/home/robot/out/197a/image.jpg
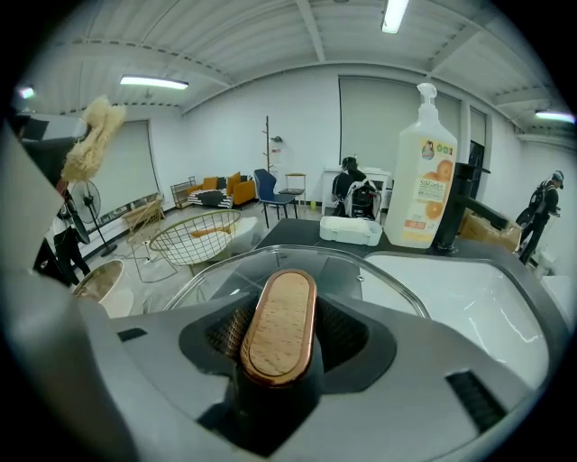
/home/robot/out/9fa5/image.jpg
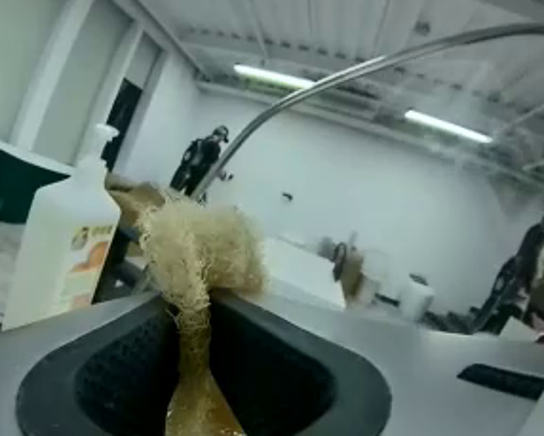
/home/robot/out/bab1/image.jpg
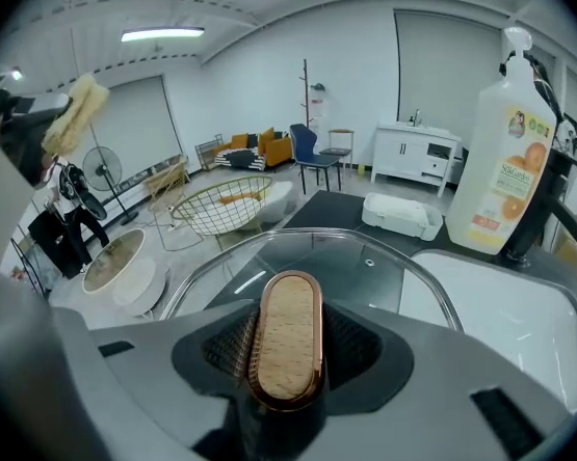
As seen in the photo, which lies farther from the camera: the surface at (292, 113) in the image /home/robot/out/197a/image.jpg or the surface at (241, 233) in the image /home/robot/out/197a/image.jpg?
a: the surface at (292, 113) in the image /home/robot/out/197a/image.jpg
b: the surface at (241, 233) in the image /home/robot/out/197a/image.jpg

a

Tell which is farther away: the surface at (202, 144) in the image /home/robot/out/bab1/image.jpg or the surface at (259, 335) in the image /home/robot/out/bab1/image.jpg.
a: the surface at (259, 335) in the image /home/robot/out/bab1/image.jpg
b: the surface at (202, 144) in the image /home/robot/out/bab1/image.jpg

b

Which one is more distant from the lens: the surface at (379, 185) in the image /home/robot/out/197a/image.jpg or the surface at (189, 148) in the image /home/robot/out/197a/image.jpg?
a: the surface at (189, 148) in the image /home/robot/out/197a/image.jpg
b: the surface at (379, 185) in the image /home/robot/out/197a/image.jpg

a

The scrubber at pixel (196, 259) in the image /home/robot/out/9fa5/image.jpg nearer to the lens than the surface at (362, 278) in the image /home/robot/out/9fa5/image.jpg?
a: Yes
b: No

a

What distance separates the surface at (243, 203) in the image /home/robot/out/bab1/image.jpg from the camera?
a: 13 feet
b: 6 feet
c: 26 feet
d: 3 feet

d

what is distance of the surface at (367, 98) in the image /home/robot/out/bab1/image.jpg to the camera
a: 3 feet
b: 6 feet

b

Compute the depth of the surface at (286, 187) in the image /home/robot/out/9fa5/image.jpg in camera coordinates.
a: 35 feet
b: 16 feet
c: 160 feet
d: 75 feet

b

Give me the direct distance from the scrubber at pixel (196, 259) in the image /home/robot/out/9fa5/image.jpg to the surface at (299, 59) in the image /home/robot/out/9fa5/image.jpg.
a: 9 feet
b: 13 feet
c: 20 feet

b

